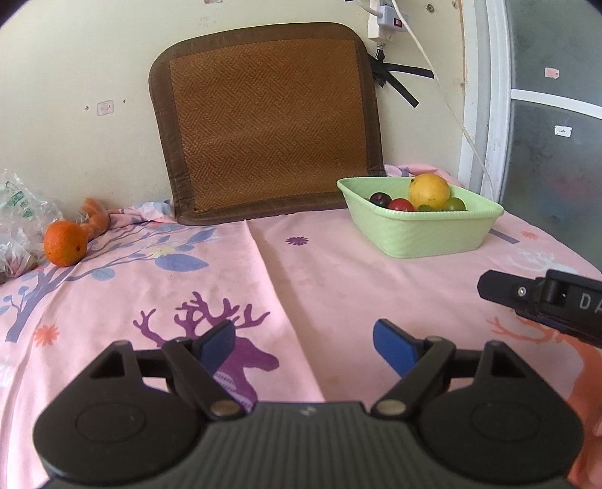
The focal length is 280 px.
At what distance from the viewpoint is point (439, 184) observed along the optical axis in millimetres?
341

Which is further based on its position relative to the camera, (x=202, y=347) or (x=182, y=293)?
(x=182, y=293)

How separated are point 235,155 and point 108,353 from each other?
0.42 metres

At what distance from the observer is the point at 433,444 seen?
44 millimetres

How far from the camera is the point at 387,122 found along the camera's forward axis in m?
0.51

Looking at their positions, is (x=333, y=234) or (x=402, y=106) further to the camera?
(x=402, y=106)

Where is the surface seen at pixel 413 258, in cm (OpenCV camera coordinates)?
(10.9, -0.1, 27.5)

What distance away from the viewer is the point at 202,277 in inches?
9.90

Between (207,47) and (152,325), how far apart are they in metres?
0.43

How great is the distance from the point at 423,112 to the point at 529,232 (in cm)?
34.2

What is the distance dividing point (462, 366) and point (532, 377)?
0.089 ft

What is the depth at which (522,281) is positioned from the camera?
0.12 metres

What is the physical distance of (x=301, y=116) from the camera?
0.44m

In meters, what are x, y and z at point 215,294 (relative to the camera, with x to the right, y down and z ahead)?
(-0.077, 0.030, 0.227)

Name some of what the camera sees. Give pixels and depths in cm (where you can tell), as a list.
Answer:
- frosted door (553, 132)
- light green basket (421, 237): 25.7 cm
- loose orange (64, 243)
- brown woven mat (270, 124): 43.1 cm
- crumpled plastic bag (18, 222)

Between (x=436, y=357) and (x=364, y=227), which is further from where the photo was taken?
(x=364, y=227)

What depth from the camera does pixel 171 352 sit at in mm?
84

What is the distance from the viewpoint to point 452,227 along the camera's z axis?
0.829ft
